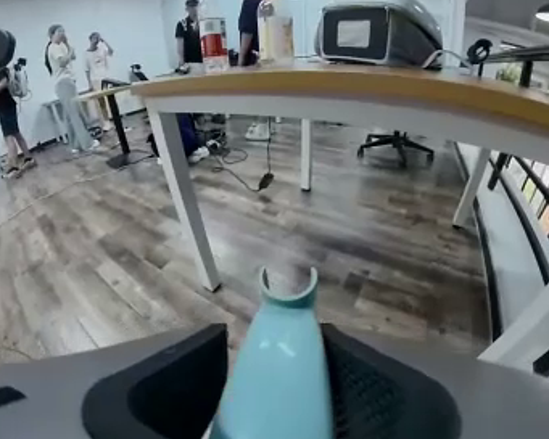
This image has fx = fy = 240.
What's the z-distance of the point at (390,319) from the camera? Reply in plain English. The point at (390,319) is at a depth of 79.4 cm.
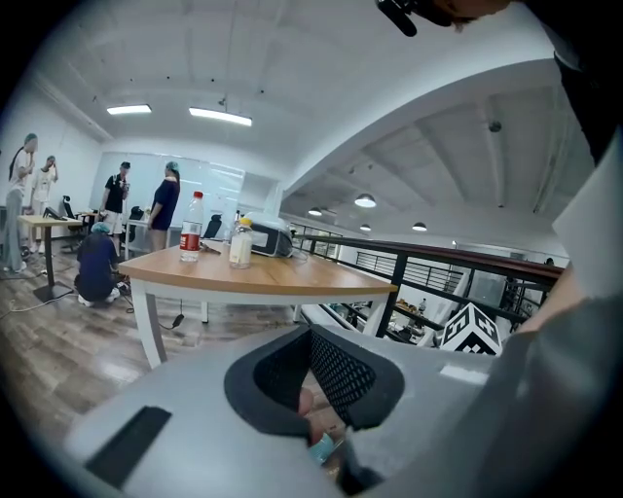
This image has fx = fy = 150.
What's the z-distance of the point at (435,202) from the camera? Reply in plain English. The point at (435,202) is at a depth of 462.9 cm.
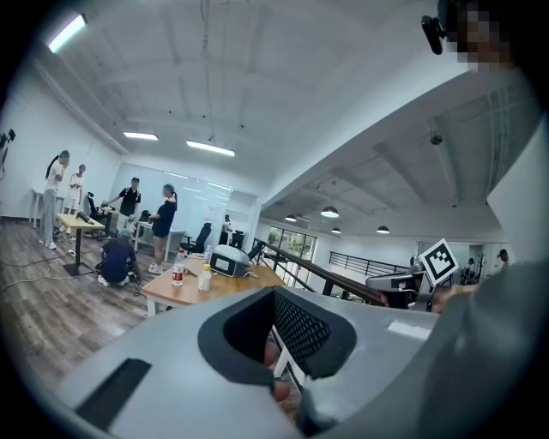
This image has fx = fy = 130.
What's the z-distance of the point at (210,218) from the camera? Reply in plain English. The point at (210,218) is at a depth of 367.8 cm.
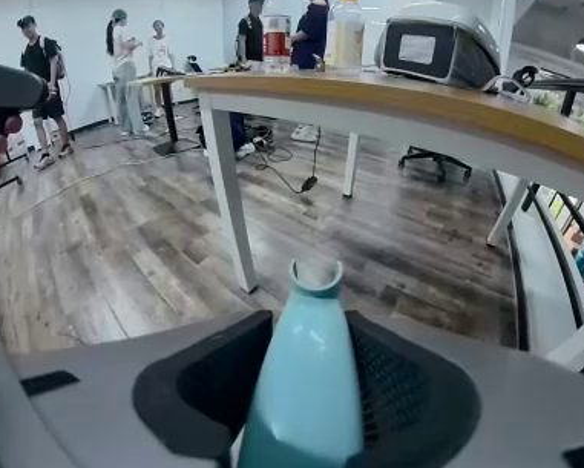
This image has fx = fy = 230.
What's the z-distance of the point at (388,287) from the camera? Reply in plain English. The point at (388,287) is at a depth of 91.9 cm.
